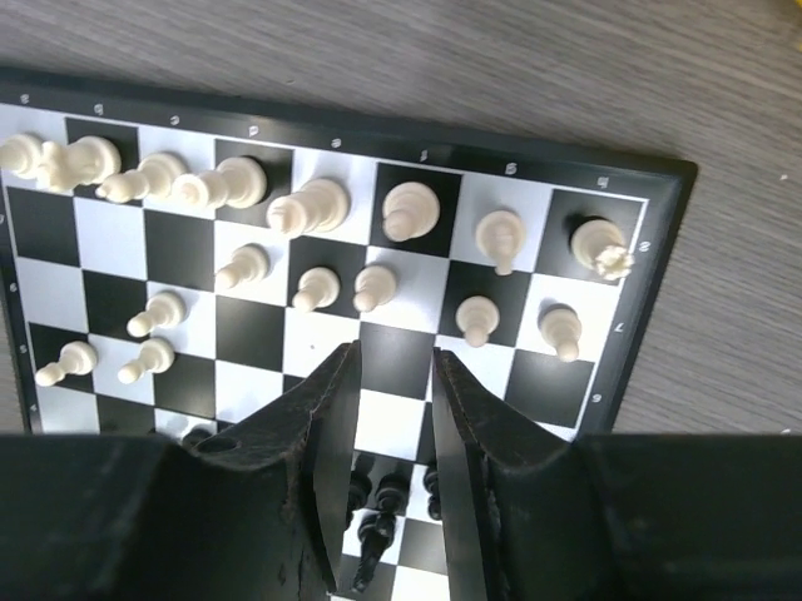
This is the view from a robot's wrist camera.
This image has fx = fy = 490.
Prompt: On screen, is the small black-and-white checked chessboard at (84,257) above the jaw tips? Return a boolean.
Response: True.

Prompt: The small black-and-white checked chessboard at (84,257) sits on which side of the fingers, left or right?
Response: Should be left.

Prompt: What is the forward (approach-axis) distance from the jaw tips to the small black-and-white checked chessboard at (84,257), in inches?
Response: 2.6 inches more.

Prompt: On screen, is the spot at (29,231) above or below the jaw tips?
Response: In the photo, the spot at (29,231) is above the jaw tips.

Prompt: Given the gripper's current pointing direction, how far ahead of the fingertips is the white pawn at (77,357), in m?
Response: Still 0.038 meters.

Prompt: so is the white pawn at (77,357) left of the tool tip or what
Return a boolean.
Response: true

